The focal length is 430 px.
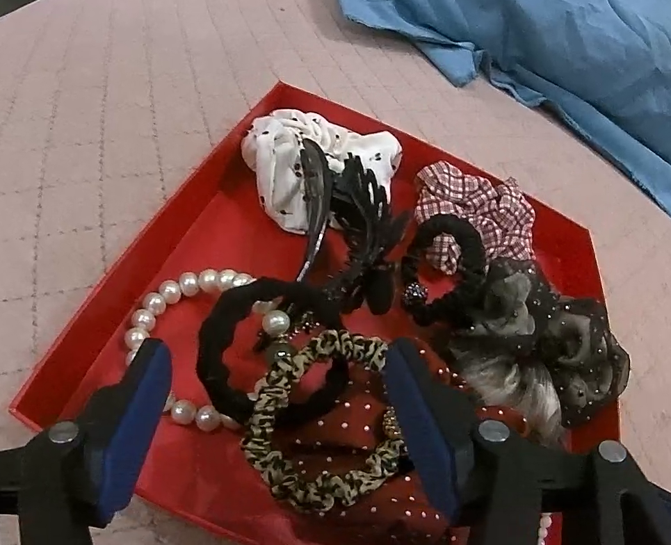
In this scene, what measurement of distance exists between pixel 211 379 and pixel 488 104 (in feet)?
1.372

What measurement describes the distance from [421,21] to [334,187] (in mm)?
394

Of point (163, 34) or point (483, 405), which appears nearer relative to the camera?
point (483, 405)

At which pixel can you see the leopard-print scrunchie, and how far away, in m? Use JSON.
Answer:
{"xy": [319, 427], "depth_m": 0.135}

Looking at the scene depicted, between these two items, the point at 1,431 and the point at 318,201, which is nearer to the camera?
the point at 1,431

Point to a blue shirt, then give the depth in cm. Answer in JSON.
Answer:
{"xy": [596, 12], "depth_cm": 40.5}

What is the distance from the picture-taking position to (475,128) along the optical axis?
14.57 inches

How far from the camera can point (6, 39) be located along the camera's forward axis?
0.266 metres

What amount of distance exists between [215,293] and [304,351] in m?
0.056

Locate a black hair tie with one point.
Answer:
(225, 353)

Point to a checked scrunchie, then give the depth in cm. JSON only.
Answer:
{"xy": [479, 201], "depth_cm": 23.6}

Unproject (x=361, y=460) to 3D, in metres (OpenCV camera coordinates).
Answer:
(0.010, 0.062, 0.130)

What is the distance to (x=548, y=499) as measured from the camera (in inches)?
2.63

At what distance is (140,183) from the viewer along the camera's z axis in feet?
0.688

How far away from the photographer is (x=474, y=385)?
0.162 m

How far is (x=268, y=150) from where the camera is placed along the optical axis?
0.664 feet

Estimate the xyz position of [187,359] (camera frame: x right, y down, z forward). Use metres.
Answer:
(-0.058, 0.035, 0.159)

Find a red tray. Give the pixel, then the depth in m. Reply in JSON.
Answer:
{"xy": [144, 248], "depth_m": 0.153}

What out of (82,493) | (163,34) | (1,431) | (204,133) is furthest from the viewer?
(163,34)

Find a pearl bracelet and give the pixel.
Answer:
[180, 288]

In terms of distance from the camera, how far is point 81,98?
23.9 centimetres

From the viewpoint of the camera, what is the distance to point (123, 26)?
1.038ft

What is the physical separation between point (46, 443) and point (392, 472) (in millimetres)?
102
